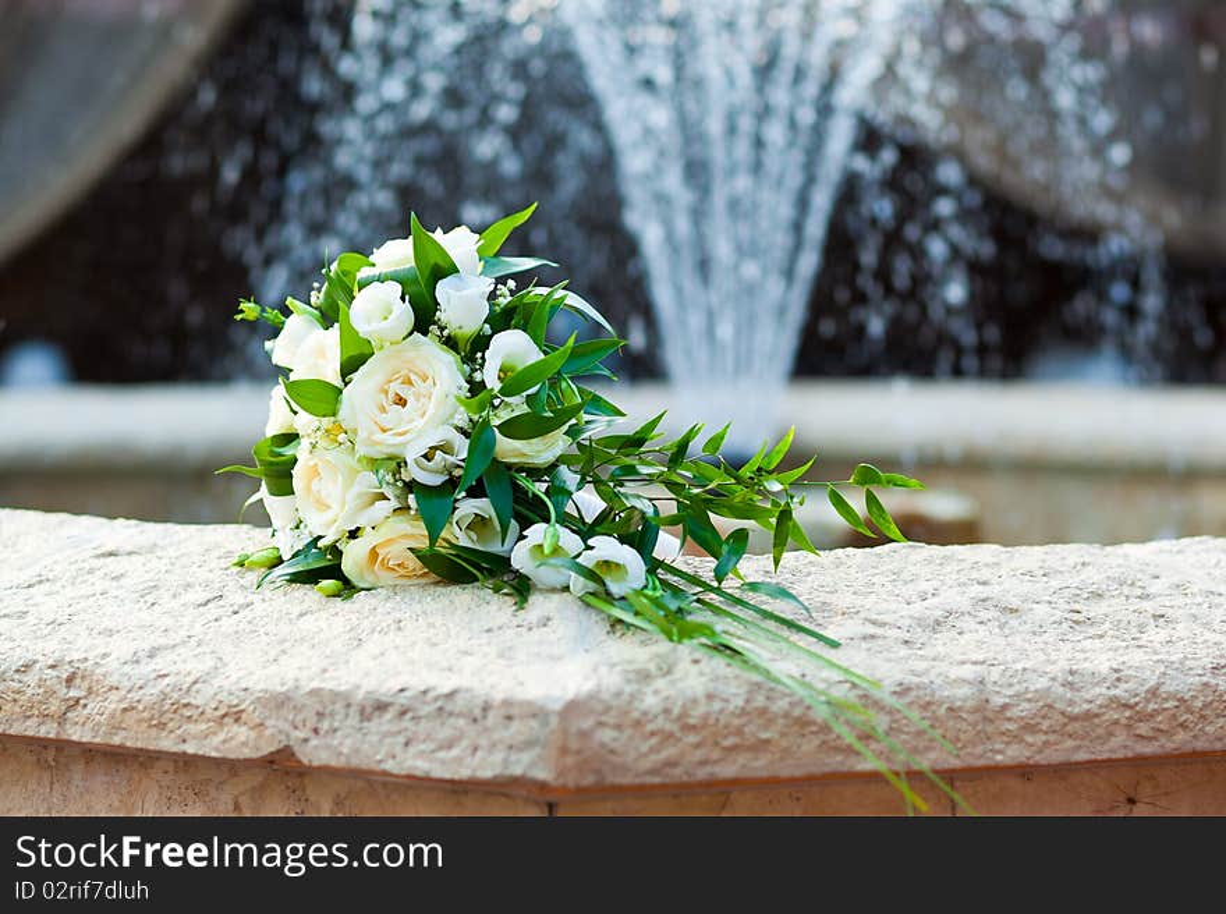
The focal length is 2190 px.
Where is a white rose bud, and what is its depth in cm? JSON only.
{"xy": [403, 399], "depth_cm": 121.1}
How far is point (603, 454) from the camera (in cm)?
122.7
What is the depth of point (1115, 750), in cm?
114.5
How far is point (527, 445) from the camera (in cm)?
120.0
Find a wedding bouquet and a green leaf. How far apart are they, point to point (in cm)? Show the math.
Wedding bouquet: pixel (531, 473), depth: about 122.7 cm
Green leaf: pixel (538, 422), depth: about 118.4 cm
Offset across the image: about 2.8 cm
Depth offset = 122.7 - 118.4 = 4.3 cm
Distance = sqrt(offset across the image^2 + depth offset^2) = sqrt(2.8^2 + 4.3^2) = 5.1 cm
